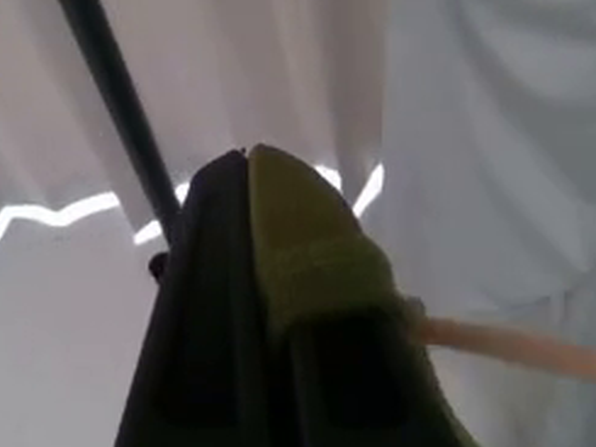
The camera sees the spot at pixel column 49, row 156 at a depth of 1.47m.
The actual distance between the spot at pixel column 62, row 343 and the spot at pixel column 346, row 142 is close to 0.64m.
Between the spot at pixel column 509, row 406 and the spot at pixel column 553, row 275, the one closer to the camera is the spot at pixel column 553, row 275.
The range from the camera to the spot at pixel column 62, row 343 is 1.44m.
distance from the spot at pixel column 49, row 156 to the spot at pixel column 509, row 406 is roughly 0.91m
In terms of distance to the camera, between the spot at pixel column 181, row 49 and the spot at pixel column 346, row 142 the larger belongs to the spot at pixel column 346, row 142.
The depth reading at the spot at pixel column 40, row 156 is 1.46m.
